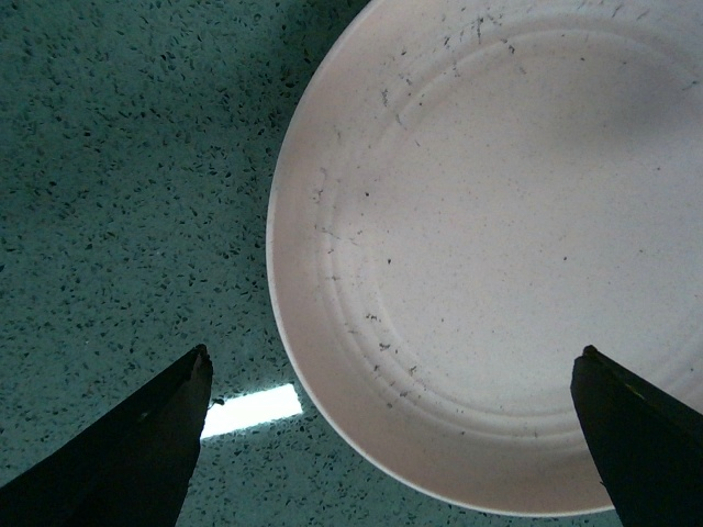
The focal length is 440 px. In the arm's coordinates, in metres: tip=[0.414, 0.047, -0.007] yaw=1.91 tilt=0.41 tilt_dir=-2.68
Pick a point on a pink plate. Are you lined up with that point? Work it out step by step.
Pink plate: at (505, 253)
Where the gripper would land: (380, 298)
Gap right in the picture ~ 0.050 m
Gap up in the picture ~ 0.021 m
Picture right, in the arm's axes = (cos(yaw), sin(yaw)) = (cos(1.91), sin(1.91)) = (-0.333, 0.943)
Picture up, in the arm's axes = (-sin(yaw), cos(yaw)) = (-0.943, -0.333)
Move = gap right * picture right + gap up * picture up = 0.050 * (-0.333, 0.943) + 0.021 * (-0.943, -0.333) = (-0.036, 0.040) m
Goal = tip + move = (0.414, 0.047) + (-0.036, 0.040) = (0.378, 0.087) m
Length of the move = sqrt((-0.036)**2 + 0.040**2) = 0.054 m
Lined up (within 0.02 m)? 0.054 >= 0.02, so no
